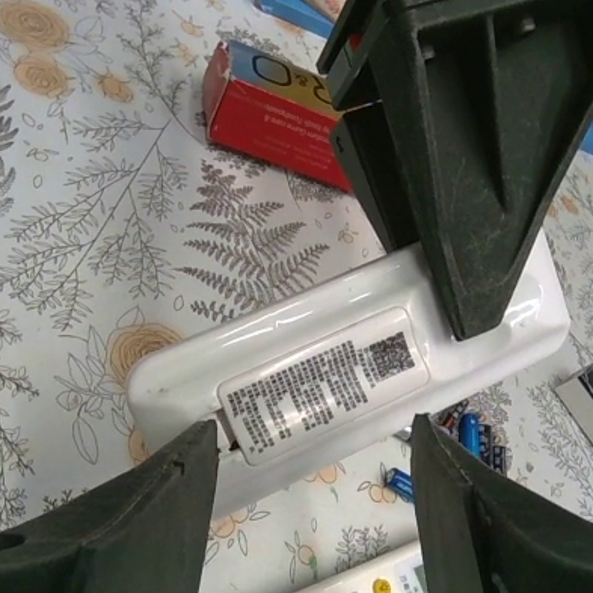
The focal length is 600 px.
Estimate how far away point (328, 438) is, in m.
0.160
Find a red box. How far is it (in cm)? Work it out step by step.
Location: (269, 110)
Opposite edges: (267, 160), (300, 68)
Apparent size = sqrt((300 - 267)^2 + (160 - 68)^2) = 98 px
Actual size: about 5.8 cm
Depth = focal length * actual size / apparent size = 600 * 5.8 / 98 = 35.5 cm
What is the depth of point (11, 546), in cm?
7.1
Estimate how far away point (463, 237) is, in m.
0.157
